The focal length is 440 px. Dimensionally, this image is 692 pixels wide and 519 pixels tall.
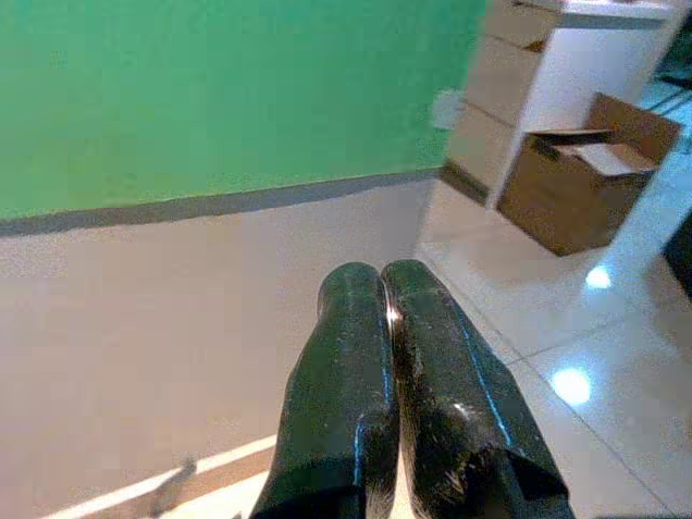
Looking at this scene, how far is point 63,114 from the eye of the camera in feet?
1.095

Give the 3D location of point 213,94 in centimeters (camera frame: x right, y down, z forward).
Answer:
(-11.2, -14.0, 37.2)

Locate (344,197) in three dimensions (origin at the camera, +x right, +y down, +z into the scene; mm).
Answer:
(-2, -72, 515)

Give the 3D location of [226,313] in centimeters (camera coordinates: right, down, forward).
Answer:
(-14.6, 6.7, 54.5)

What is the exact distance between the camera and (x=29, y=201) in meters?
0.362

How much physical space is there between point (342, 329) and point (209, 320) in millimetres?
501

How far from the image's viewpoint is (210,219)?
0.450 m

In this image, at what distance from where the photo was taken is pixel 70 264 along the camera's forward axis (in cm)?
41.3

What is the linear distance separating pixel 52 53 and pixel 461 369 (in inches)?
14.42

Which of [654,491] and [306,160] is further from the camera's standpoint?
[654,491]

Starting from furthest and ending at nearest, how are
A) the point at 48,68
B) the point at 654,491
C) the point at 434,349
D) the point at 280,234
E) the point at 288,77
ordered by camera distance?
the point at 654,491
the point at 280,234
the point at 288,77
the point at 48,68
the point at 434,349

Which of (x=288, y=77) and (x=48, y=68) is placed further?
(x=288, y=77)

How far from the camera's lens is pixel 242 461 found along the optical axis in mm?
790

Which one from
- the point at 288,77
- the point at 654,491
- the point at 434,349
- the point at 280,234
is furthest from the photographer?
the point at 654,491

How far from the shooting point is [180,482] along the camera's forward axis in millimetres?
751

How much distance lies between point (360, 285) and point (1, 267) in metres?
0.429

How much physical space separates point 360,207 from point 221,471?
55.7 centimetres

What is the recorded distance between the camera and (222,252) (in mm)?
483

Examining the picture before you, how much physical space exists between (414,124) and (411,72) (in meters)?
0.060

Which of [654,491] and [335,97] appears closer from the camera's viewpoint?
[335,97]

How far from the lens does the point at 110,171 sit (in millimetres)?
375

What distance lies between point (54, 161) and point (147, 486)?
589mm

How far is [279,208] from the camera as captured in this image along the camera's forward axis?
1.580 feet
